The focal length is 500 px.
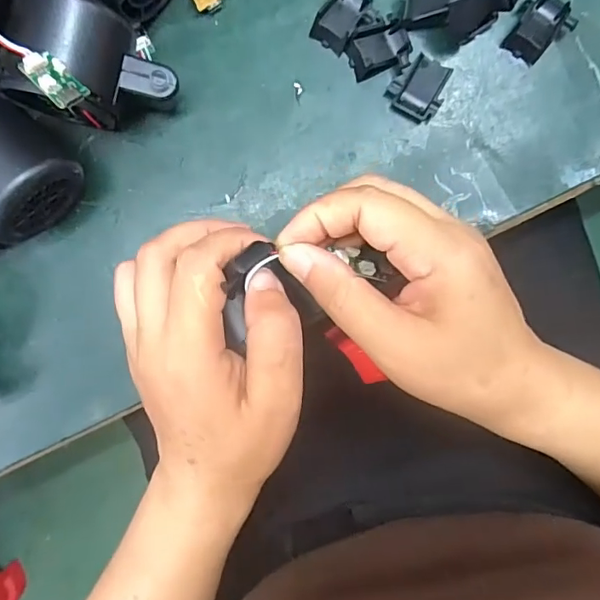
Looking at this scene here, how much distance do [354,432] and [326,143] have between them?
0.592 feet

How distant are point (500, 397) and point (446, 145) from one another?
0.467ft

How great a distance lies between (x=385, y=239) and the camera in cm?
20.0

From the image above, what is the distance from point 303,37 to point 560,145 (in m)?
0.152

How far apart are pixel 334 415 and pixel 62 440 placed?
0.168m

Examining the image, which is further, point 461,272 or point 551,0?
point 551,0

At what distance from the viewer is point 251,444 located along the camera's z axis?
0.216 meters

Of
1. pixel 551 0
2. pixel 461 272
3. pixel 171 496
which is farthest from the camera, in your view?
pixel 551 0

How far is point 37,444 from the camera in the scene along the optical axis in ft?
0.980

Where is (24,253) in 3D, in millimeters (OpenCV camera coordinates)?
(-159, -27, 286)

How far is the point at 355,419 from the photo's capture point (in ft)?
1.082

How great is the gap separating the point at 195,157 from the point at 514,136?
176mm

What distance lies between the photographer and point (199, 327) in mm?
205

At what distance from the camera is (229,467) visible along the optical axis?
0.221m

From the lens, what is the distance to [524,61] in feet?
0.897

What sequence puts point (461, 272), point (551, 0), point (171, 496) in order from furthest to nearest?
point (551, 0), point (171, 496), point (461, 272)

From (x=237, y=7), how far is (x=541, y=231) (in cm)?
33.3

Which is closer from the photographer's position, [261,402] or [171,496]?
[261,402]

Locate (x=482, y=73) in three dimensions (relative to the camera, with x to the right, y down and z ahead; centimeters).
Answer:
(9.9, -12.3, 27.5)

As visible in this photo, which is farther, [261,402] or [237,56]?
[237,56]

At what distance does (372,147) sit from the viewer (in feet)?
0.914

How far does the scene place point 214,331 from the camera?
0.209 meters

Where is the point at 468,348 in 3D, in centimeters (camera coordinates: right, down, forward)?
(6.6, 1.9, 20.0)
